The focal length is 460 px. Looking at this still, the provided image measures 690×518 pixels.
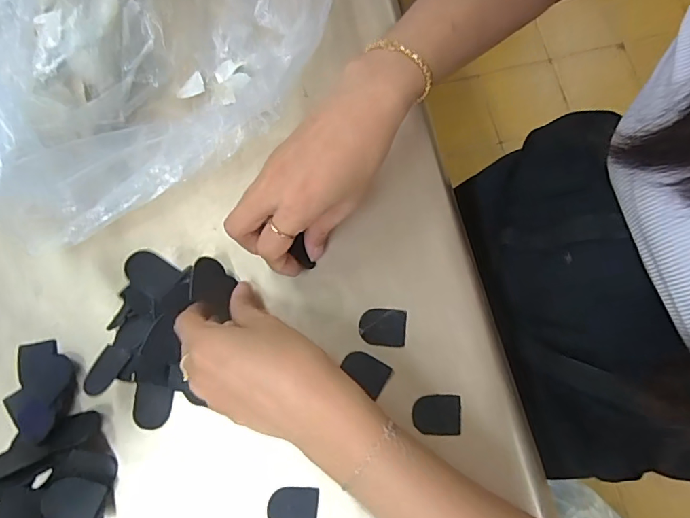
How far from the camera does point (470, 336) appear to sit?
34.0 centimetres

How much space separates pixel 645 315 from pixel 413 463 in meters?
0.243

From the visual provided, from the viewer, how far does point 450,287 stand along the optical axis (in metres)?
0.344

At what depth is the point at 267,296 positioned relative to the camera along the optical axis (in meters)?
0.350

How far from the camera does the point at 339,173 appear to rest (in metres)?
0.292

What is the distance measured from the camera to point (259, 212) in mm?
302

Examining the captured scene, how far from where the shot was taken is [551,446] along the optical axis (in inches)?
17.86

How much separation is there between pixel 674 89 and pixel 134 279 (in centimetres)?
33.1

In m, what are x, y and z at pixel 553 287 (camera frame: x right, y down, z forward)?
(0.189, 0.026, 0.420)

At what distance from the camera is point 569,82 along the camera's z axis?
128.4 cm

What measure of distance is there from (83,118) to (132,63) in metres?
0.057

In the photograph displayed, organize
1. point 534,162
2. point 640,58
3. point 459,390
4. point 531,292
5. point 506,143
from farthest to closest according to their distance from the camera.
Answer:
point 640,58 → point 506,143 → point 534,162 → point 531,292 → point 459,390

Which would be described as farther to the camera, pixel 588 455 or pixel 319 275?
pixel 588 455

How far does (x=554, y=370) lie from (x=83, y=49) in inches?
18.35

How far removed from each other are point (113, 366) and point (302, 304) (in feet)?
0.439

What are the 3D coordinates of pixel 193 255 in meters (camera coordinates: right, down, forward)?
(-0.117, -0.002, 0.360)

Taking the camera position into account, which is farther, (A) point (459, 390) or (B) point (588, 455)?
(B) point (588, 455)

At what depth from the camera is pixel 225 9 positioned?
1.311 feet

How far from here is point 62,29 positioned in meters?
0.332

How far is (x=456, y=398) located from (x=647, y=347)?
166 mm

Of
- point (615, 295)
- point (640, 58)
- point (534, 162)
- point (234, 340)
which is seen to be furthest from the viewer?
point (640, 58)

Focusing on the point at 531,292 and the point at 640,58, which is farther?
the point at 640,58

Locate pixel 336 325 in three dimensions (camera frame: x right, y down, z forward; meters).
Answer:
(-0.006, 0.050, 0.346)
